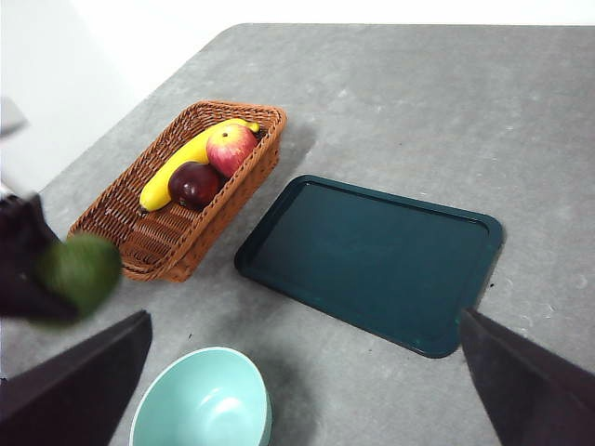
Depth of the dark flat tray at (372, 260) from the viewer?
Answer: 447 millimeters
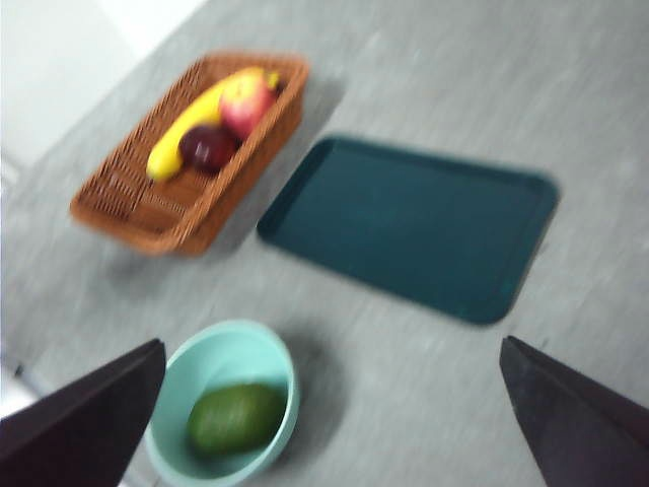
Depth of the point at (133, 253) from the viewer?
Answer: 536 millimeters
